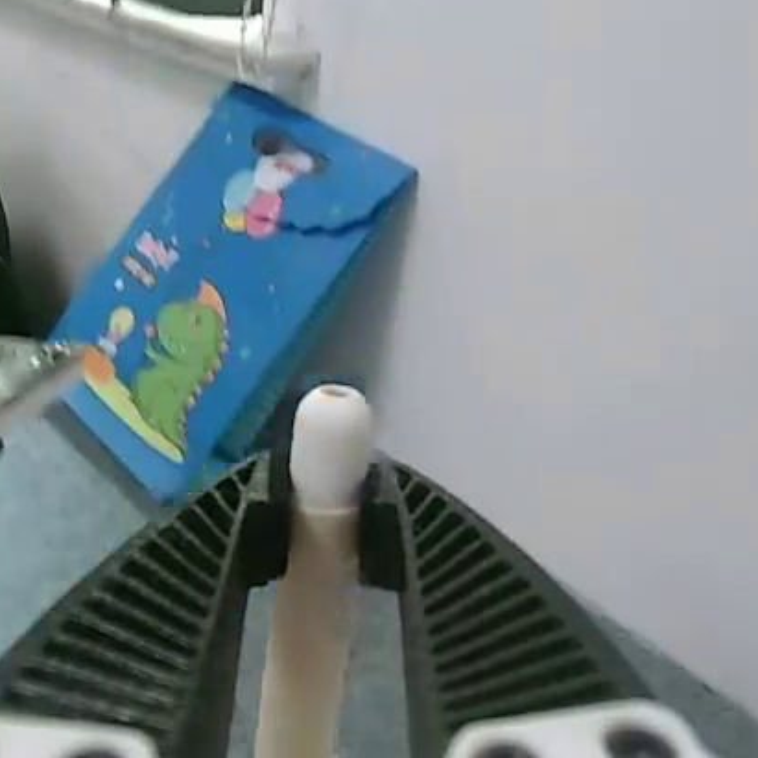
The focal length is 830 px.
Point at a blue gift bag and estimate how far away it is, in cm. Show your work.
Pixel: (214, 292)
Opposite edges: (112, 451), (318, 121)
Apparent span = √((318 - 112)² + (451 - 121)²) = 389 px
Physical span ≈ 27.8 cm
Distance from the camera = focal length · physical span / apparent span = 830 · 27.8 / 389 = 59.3 cm
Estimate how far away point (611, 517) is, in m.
0.490
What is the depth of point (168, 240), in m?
0.645
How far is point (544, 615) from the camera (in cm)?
9.3
